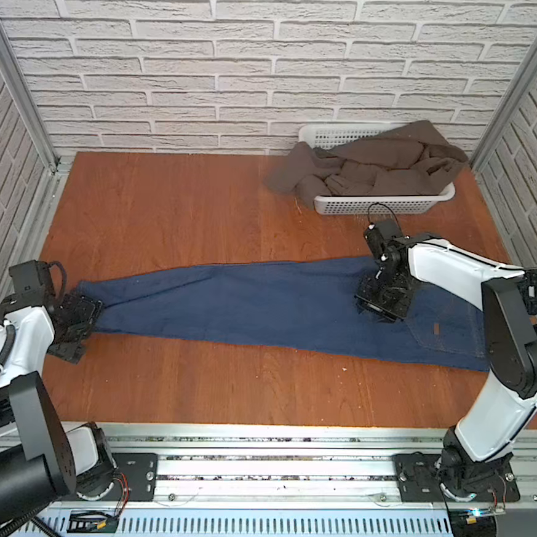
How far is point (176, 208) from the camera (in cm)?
113.3
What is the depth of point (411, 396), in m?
0.849
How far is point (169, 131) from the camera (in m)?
1.207
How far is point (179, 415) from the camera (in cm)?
82.1
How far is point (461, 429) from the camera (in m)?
0.661
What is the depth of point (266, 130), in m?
1.219
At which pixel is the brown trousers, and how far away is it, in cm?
(414, 156), 115.1 cm
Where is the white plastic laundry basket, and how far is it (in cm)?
(322, 136), 120.3 cm
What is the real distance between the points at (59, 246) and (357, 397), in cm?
74.0
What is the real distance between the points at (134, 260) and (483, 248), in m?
0.834
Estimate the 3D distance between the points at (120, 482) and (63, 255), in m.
0.506
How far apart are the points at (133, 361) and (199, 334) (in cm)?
14.0
